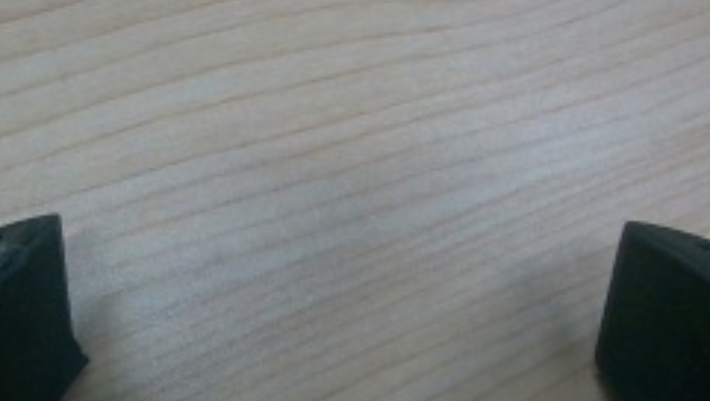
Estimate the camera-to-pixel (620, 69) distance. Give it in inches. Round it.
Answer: 5 in
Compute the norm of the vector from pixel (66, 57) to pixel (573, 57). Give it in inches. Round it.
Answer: 4 in
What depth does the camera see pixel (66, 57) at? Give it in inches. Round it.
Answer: 5 in
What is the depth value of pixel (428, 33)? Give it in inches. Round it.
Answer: 5 in
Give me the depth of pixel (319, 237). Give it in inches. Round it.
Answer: 4 in
